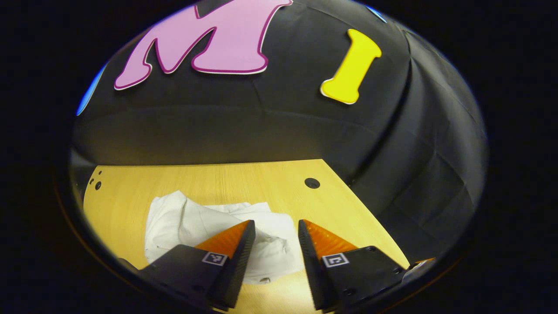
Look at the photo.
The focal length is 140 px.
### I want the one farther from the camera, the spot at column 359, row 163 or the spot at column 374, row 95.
the spot at column 359, row 163

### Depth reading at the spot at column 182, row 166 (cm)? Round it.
40cm

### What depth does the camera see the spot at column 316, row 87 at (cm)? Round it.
30cm

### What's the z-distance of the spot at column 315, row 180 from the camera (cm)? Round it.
48cm

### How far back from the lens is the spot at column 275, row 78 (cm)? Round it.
26cm

